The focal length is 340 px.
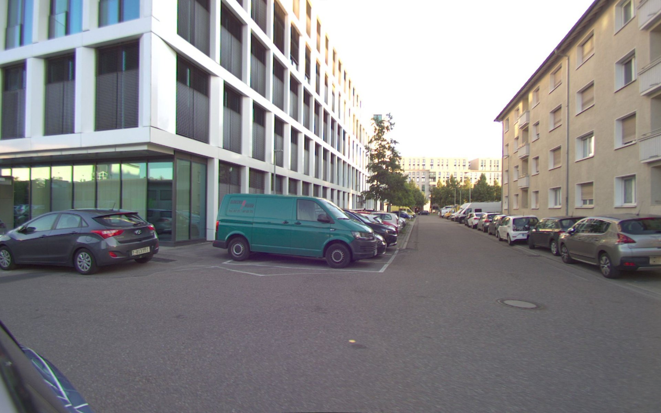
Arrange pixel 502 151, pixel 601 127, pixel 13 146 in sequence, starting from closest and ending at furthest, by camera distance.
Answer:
pixel 13 146 < pixel 601 127 < pixel 502 151

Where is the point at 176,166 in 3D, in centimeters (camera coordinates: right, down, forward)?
(-545, -138, 1260)

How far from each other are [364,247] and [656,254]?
6.84m

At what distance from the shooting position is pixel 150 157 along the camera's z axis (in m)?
12.8

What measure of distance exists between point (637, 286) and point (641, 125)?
35.6ft

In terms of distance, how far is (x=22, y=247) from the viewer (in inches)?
325

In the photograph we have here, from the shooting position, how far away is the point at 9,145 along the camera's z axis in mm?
13100

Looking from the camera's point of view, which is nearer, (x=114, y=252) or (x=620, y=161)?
(x=114, y=252)

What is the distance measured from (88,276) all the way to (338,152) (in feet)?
105

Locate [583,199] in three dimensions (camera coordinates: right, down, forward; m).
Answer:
(15.61, -0.36, 20.74)

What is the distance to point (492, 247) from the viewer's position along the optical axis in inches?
638

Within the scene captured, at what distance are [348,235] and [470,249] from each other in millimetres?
8412

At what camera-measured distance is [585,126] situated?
19743 mm

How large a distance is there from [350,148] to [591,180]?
89.6ft

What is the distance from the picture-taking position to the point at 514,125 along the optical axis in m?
34.3

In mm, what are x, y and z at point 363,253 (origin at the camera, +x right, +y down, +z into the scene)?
(994, 1227, 9030)

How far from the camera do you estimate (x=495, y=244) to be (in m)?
18.4

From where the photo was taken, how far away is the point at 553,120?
25218mm

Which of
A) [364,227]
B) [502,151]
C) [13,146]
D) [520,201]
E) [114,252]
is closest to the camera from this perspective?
[114,252]

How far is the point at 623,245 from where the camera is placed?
8361mm

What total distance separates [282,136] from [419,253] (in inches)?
485

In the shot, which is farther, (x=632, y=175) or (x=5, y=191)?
(x=632, y=175)

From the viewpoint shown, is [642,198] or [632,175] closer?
[642,198]
